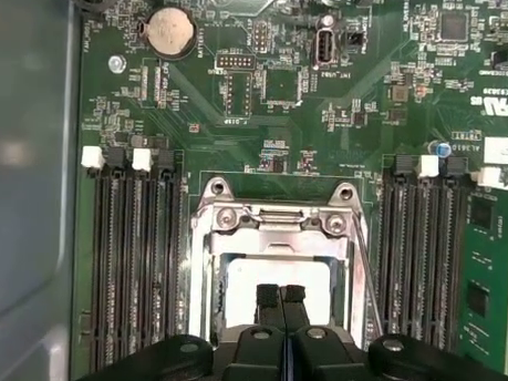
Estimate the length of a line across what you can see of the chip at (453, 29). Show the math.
Physical size ≈ 1.2 cm
Endpoints: (453, 12), (453, 40)
Size in pixels = 40 − 12 = 28 px
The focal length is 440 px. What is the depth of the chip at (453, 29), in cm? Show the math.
Depth = focal length × physical size ÷ size in pixels = 440 × 1.2 ÷ 28 = 18.9 cm
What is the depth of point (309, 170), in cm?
19.1
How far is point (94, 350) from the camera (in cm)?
19.1
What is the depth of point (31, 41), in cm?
15.7
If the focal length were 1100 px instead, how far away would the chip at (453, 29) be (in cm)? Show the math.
Depth = focal length × physical size ÷ size in pixels = 1100 × 1.2 ÷ 28 = 47.1 cm
